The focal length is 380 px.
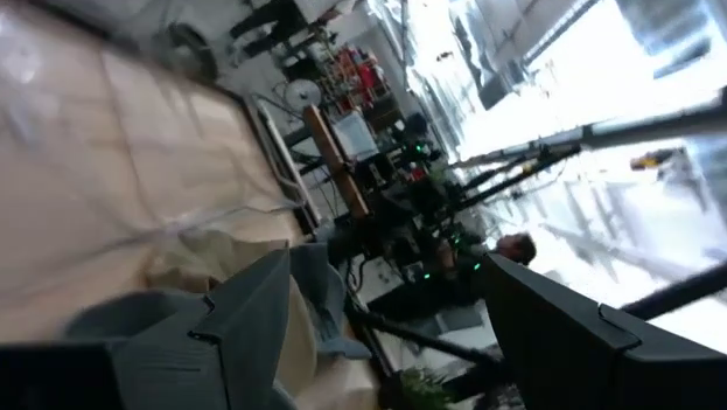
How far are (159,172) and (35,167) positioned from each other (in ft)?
0.459

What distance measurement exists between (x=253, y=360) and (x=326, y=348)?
0.493 meters

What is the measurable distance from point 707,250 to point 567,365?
3.637 meters

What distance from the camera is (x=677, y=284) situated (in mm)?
722

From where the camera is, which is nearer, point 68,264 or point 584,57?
point 68,264

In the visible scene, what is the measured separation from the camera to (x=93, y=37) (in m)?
0.412

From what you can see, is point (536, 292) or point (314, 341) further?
point (314, 341)

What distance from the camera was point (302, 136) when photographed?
6.359 ft

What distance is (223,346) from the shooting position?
0.202ft

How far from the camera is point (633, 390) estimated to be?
5.7cm

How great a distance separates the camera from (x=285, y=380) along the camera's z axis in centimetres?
43.5

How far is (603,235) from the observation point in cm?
380.3

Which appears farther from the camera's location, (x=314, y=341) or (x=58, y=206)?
(x=314, y=341)

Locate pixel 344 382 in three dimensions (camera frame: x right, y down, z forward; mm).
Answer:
(-31, 291, 615)

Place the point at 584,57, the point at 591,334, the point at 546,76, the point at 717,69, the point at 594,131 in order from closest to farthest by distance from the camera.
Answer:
the point at 591,334
the point at 717,69
the point at 594,131
the point at 584,57
the point at 546,76

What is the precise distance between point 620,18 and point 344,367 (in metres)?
2.983

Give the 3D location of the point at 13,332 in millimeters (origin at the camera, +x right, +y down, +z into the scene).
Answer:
(-200, 73, 215)

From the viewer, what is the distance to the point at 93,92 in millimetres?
374

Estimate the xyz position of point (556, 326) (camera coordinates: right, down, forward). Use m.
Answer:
(0.038, 0.024, 0.074)

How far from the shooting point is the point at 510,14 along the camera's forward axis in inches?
162.98

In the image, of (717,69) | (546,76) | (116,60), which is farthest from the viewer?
(546,76)

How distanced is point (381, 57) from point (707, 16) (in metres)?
3.592

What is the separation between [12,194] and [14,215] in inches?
0.64
